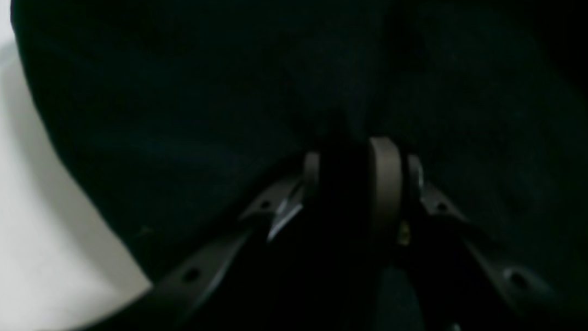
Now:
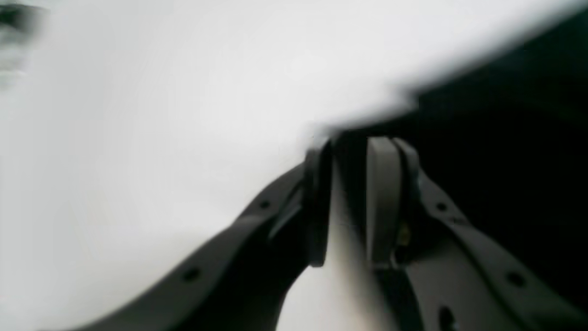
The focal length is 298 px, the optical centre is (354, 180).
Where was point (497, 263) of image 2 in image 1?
on the gripper
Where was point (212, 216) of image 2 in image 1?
out of view
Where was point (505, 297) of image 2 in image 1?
on the gripper
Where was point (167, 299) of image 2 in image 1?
on the gripper
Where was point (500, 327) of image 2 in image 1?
on the gripper
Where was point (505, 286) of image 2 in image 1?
on the gripper
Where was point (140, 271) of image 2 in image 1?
out of view
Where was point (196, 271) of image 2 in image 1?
on the gripper
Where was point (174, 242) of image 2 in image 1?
out of view
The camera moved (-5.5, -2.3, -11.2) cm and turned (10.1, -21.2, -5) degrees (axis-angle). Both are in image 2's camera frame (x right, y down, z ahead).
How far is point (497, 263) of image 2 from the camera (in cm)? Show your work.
Same point in image 1: it moves with the camera, so can't triangulate
Depth by eye ≈ 6.5 cm
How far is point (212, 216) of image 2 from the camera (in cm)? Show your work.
Same point in image 1: out of view, so can't triangulate
Depth by eye ≈ 26.1 cm
